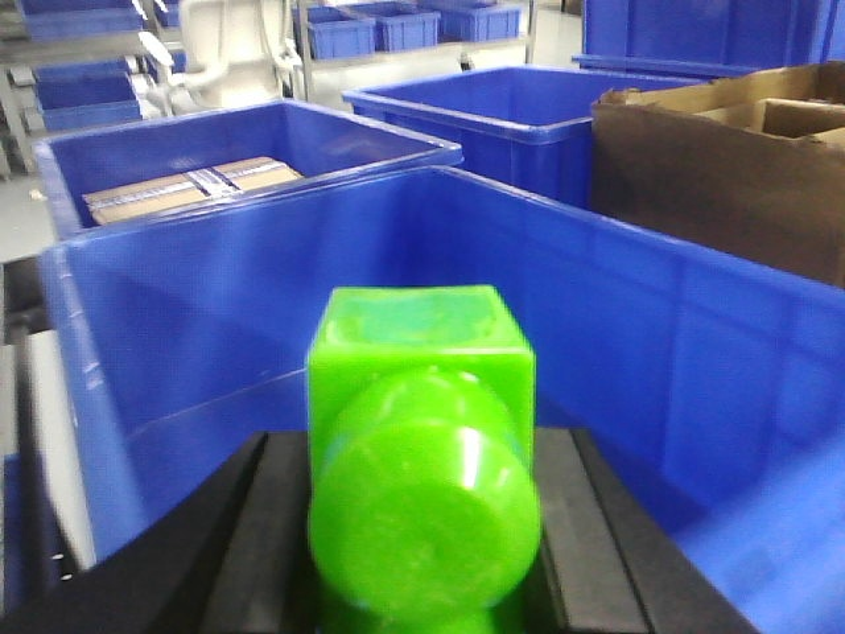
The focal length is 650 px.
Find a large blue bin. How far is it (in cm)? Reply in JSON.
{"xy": [326, 144], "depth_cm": 84.6}
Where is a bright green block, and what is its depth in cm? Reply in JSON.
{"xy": [424, 527], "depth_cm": 7.6}
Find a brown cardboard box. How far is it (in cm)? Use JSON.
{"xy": [729, 165], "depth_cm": 53.6}
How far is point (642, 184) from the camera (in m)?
0.634
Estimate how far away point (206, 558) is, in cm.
7.9
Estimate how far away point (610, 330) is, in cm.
44.5
